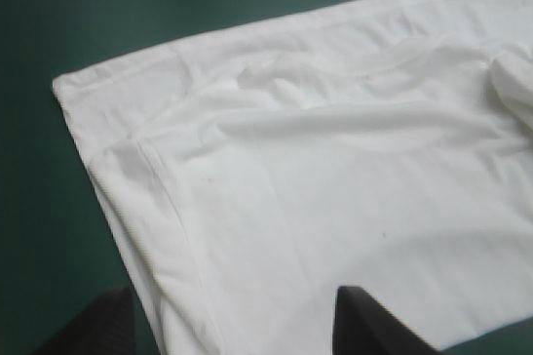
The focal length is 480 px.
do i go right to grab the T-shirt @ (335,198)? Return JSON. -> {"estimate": true}
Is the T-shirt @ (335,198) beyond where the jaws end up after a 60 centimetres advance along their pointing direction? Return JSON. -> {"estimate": false}
